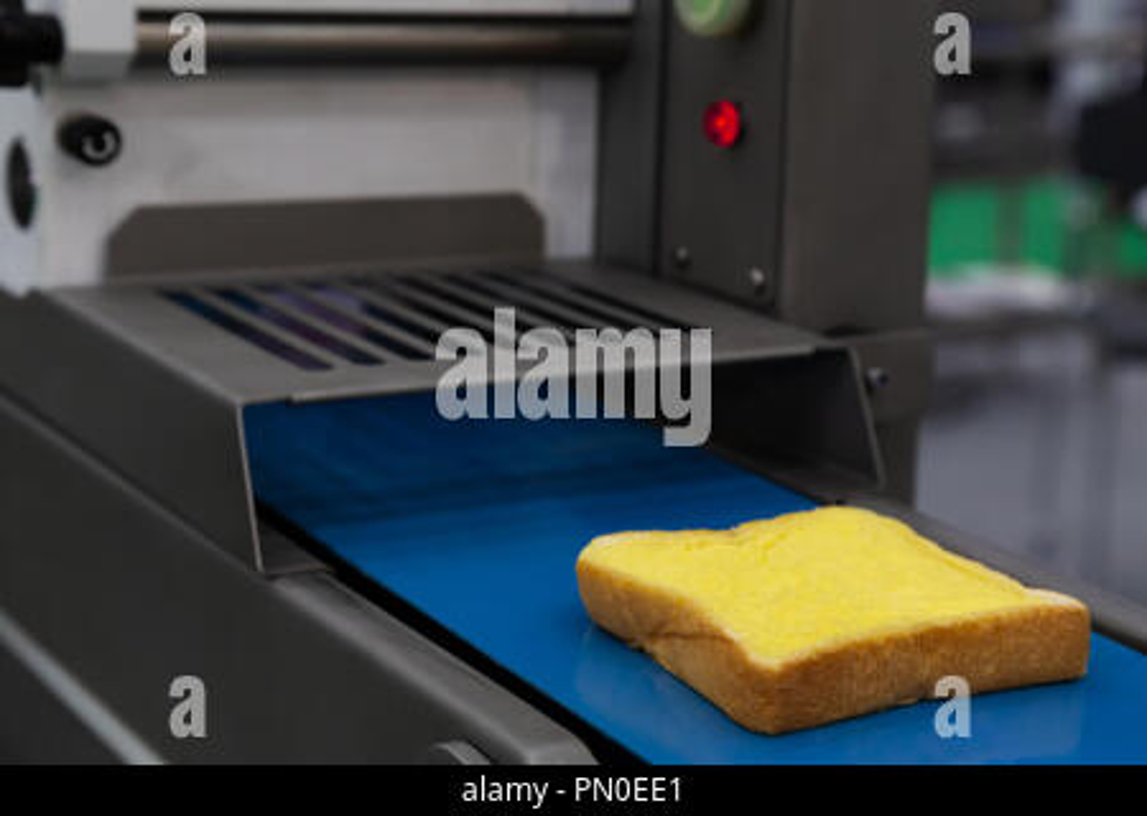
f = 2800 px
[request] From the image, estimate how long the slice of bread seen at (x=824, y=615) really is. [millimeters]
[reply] Approximately 140 mm.
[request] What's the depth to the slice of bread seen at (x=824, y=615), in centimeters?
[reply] It's roughly 77.1 cm from the lens.
